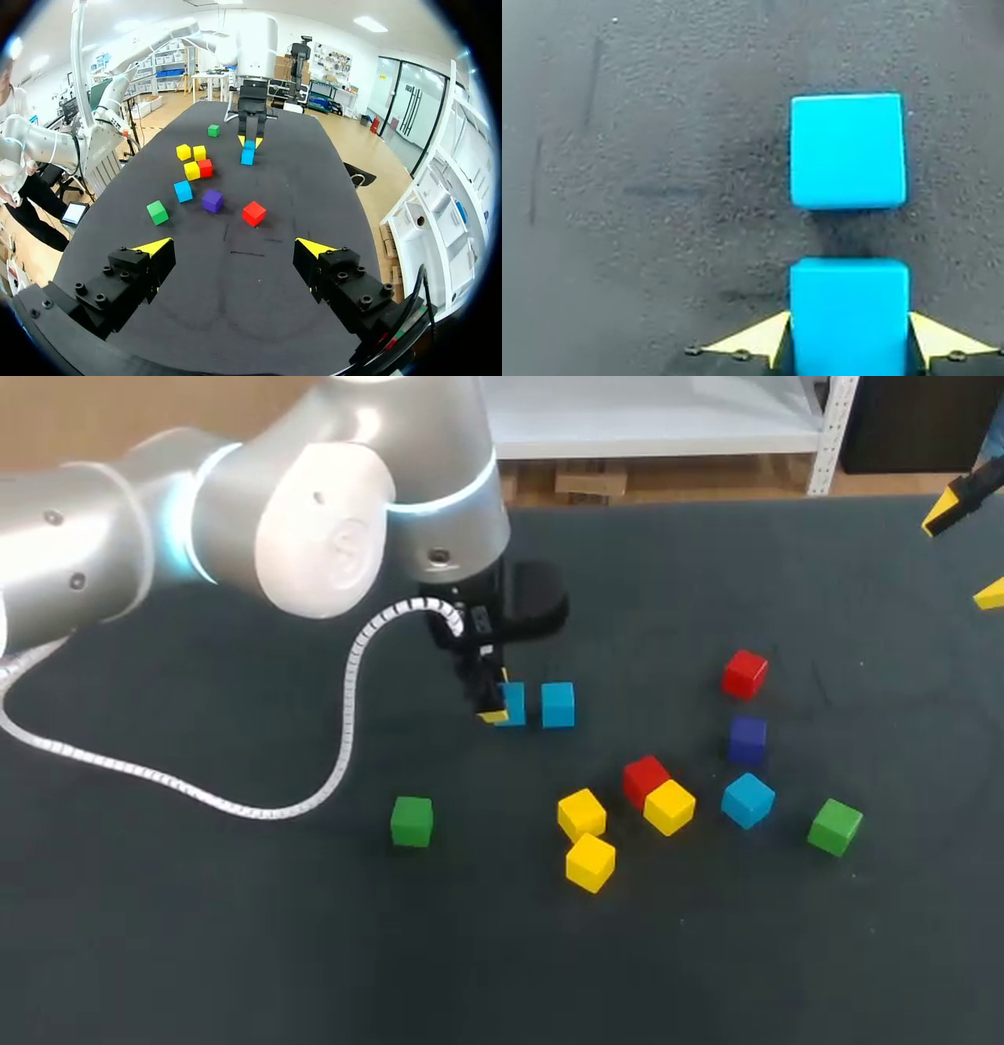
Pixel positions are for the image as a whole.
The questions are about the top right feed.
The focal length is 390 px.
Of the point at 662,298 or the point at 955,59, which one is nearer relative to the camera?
the point at 955,59

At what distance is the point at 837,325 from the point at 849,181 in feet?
0.130

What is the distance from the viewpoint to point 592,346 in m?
0.149

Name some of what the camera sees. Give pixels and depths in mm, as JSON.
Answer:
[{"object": "blue cube", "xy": [849, 314], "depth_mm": 98}]

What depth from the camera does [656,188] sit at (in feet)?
0.481

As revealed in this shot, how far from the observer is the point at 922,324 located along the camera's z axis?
3.77 inches

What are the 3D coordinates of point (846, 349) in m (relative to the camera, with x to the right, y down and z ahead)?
(0.024, 0.045, 0.098)

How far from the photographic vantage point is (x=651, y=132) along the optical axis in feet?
0.493

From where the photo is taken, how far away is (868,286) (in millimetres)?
97

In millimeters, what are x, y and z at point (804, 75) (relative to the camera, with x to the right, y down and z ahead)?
(18, -41, 135)

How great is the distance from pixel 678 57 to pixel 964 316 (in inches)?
5.79

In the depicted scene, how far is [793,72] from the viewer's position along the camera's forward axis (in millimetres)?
137

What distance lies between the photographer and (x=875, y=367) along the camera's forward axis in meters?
0.095

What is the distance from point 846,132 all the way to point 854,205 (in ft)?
0.065

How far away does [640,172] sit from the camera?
15.0 centimetres

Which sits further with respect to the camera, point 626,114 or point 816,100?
point 626,114

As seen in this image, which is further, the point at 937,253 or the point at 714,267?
the point at 714,267

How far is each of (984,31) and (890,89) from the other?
0.047 m
